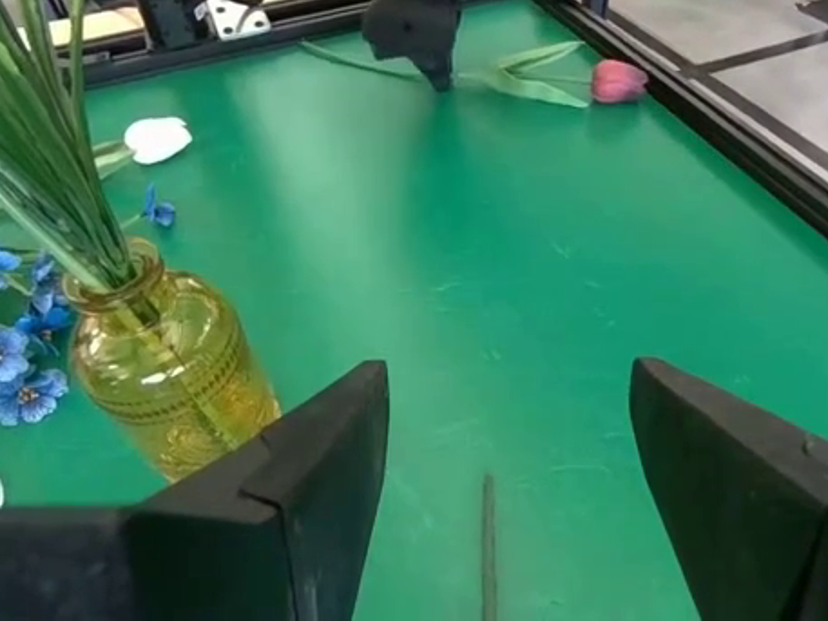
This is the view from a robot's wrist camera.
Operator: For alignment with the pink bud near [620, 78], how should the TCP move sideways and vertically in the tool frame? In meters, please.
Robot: right: 0.133 m, up: 0.052 m
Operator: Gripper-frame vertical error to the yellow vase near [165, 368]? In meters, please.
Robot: down: 0.048 m
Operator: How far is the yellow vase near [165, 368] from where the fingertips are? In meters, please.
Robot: 0.160 m
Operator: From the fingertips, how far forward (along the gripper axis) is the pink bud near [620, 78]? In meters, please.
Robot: 0.416 m
